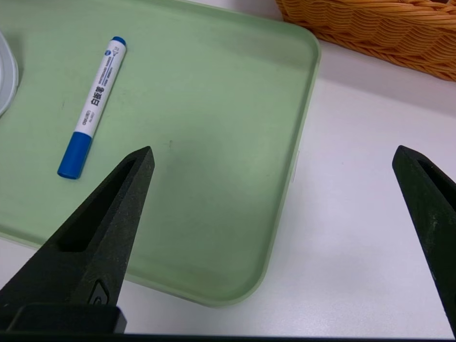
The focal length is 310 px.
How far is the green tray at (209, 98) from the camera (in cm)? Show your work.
Actual span ~ 27.0 cm
Edge pixels: (13, 102), (289, 175)
Apparent span = sqrt((289 - 13)**2 + (175 - 102)**2) = 285 px
Distance = focal length * actual span / apparent span = 310 * 27.0 / 285 = 29.4 cm
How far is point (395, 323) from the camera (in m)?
0.23
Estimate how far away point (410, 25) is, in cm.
25.3
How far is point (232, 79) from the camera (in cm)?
30.6
